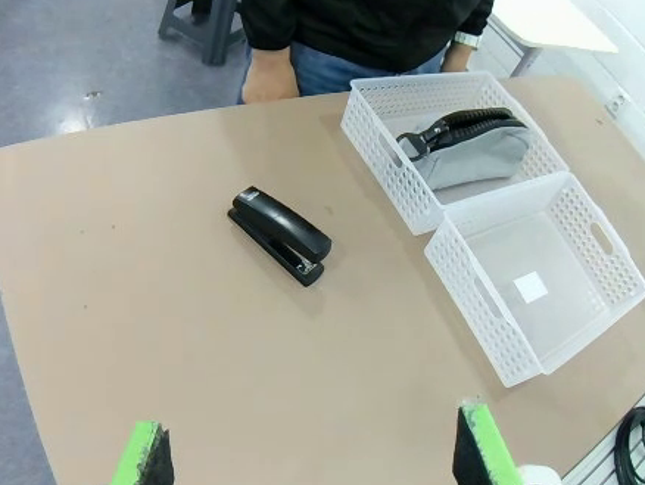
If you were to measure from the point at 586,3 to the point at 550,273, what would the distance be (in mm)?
1679

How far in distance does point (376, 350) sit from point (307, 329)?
0.08 meters

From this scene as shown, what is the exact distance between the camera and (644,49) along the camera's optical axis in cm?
167.2

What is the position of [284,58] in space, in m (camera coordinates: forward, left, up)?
(0.779, 0.055, 0.283)

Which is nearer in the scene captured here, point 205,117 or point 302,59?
point 205,117

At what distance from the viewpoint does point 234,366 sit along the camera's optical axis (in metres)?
0.48

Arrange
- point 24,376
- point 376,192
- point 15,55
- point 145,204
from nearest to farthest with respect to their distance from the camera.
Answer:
1. point 24,376
2. point 145,204
3. point 376,192
4. point 15,55

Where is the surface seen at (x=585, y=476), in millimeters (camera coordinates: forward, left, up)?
(684, -405, -346)

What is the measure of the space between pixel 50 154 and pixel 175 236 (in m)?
0.18

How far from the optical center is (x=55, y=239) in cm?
48.9

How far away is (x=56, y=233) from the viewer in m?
0.49

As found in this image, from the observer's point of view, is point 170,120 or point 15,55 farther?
point 15,55

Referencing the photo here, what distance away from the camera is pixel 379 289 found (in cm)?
58.9

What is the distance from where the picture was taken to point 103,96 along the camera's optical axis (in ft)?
5.97

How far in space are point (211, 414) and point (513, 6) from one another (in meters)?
1.21

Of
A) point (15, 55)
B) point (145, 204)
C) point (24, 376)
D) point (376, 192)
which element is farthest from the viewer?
point (15, 55)

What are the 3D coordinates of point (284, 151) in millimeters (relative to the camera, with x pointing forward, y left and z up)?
(658, 46, 115)

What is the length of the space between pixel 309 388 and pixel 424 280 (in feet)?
0.67

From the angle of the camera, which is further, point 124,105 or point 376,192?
point 124,105

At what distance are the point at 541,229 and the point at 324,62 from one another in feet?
1.37

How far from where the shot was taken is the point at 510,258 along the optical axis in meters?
0.69

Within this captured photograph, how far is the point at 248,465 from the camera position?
0.44 meters

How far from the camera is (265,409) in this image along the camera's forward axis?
1.545ft
